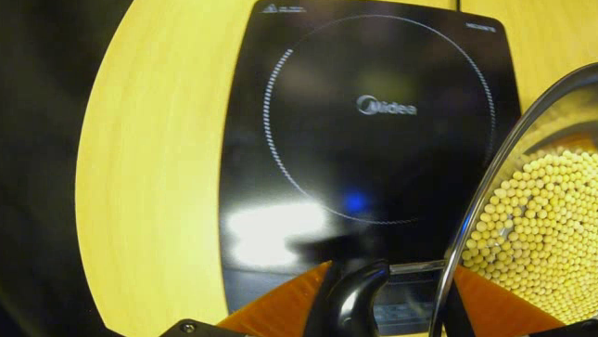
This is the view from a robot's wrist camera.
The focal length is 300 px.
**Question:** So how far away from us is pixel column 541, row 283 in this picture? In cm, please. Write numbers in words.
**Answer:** Fourteen centimetres.

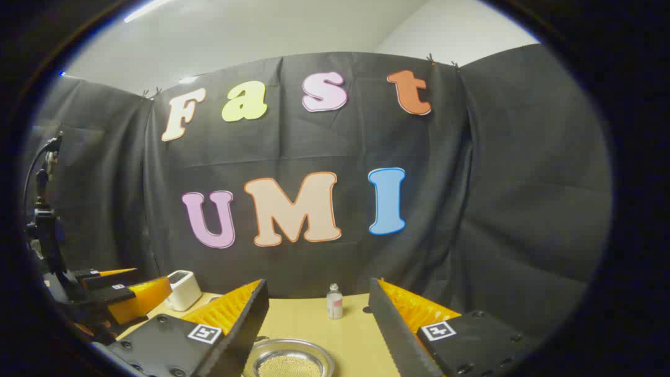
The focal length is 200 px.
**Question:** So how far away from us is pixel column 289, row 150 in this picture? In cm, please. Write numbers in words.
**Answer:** Seventy-seven centimetres.

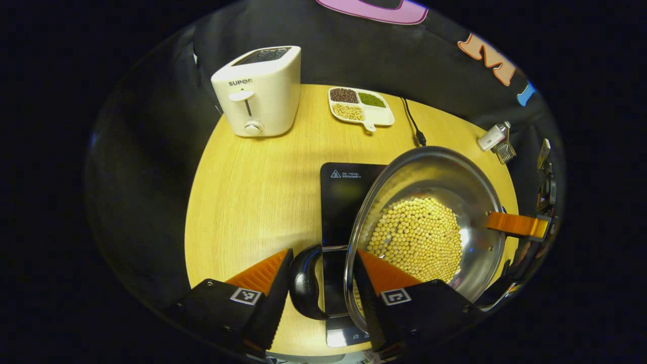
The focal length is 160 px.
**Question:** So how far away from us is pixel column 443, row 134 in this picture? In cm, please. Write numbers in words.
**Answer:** Thirty-six centimetres.

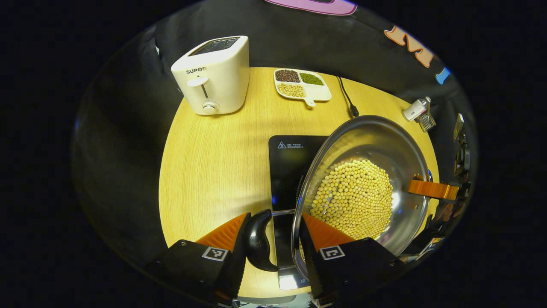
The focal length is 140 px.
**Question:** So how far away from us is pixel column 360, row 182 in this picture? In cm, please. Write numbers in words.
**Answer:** Nineteen centimetres.

